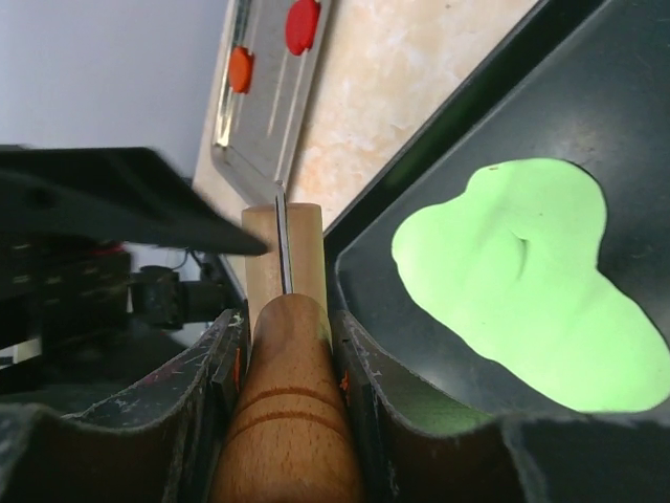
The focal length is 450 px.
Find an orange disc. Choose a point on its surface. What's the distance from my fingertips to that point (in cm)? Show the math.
Where the fingertips would meet: pixel (290, 317), depth ~ 14.9 cm
Orange disc: pixel (239, 58), depth ~ 62.1 cm
Forward = object depth - fingertip depth = 62.1 - 14.9 = 47.2 cm
Right of the fingertips ~ -8.4 cm
Down from the fingertips ~ -29.1 cm
Total distance = sqrt(forward**2 + right**2 + down**2) = sqrt(47.2**2 + (-8.4)**2 + (-29.1)**2) = 56.1 cm
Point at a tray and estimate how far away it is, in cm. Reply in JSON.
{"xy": [606, 89], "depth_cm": 23.3}
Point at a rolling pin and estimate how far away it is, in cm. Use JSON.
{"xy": [288, 463], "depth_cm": 6.9}
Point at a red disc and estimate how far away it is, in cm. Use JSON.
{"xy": [300, 28], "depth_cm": 48.2}
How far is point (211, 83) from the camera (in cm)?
75.9
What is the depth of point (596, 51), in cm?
23.7
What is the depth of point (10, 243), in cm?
17.4
